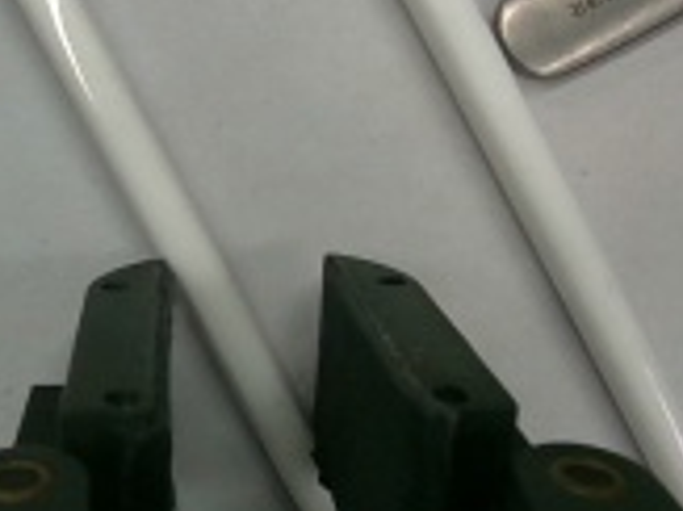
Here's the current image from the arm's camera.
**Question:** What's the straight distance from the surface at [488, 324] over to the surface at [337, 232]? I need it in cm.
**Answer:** 2.2 cm

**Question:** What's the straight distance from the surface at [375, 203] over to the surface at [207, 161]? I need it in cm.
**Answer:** 2.1 cm

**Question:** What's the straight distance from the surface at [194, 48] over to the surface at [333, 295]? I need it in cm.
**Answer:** 3.7 cm

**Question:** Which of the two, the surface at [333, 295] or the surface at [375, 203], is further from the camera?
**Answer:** The surface at [375, 203]

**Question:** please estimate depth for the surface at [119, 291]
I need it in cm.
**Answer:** 8.7 cm

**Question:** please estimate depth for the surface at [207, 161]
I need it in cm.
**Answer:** 10.9 cm

